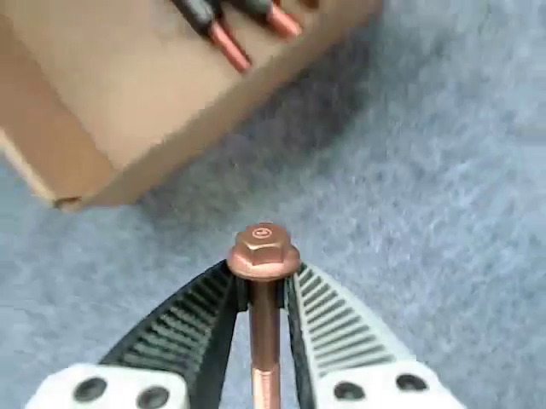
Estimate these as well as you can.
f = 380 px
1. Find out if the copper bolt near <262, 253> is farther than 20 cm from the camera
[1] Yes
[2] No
2
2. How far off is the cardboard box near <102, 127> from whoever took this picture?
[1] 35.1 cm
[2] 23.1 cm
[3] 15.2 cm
2
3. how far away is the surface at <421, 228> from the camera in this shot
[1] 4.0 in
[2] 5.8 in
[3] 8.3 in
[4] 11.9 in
3
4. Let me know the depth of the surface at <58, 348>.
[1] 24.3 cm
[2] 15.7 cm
1
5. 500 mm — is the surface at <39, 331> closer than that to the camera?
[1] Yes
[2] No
1
